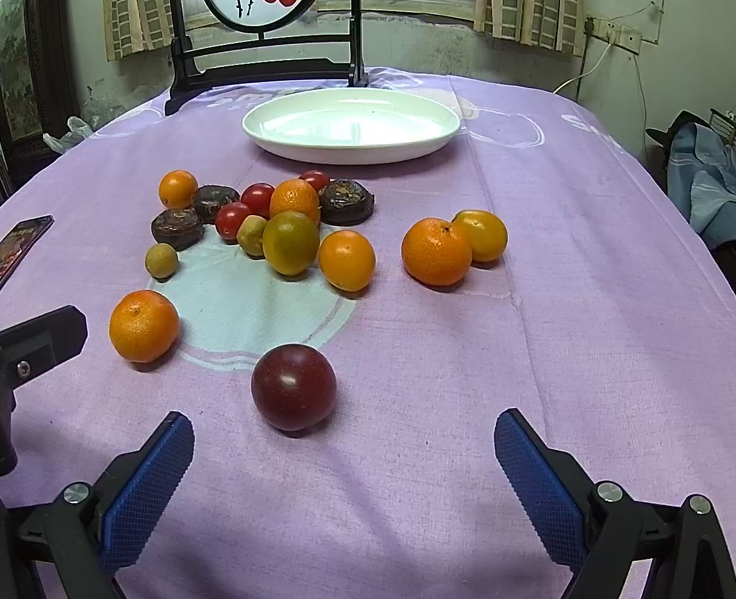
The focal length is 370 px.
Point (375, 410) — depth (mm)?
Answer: 177 millimetres
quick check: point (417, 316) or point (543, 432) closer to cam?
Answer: point (543, 432)
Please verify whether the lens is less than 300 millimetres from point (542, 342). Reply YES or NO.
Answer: YES
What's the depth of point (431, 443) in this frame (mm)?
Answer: 165 millimetres
